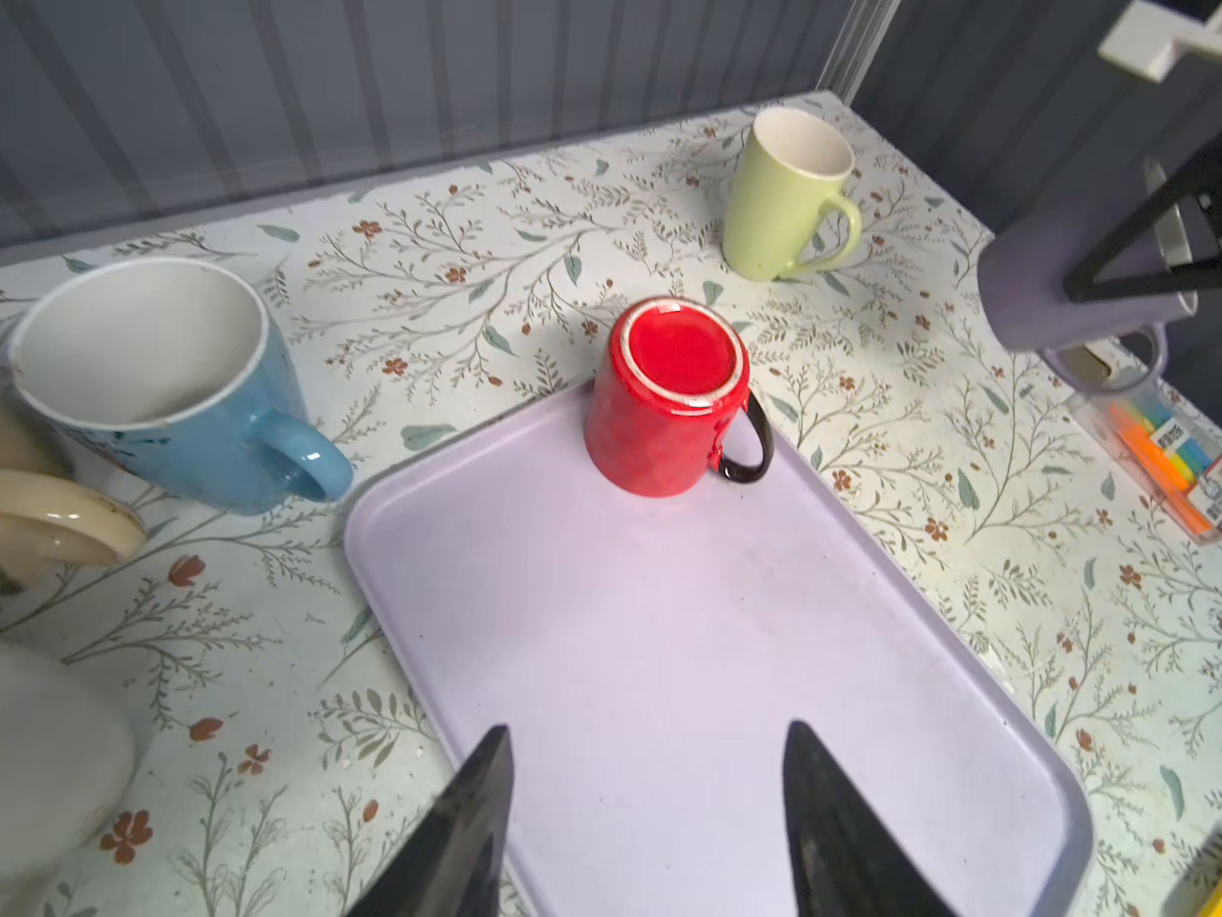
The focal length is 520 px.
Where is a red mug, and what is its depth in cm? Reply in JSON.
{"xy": [669, 399], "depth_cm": 26.4}
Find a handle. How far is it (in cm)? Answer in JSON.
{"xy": [286, 434], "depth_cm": 21.1}
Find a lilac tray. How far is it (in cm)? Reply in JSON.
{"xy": [643, 628], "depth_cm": 29.2}
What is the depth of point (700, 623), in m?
0.300
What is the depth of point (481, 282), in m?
0.390
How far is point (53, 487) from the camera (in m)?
0.193
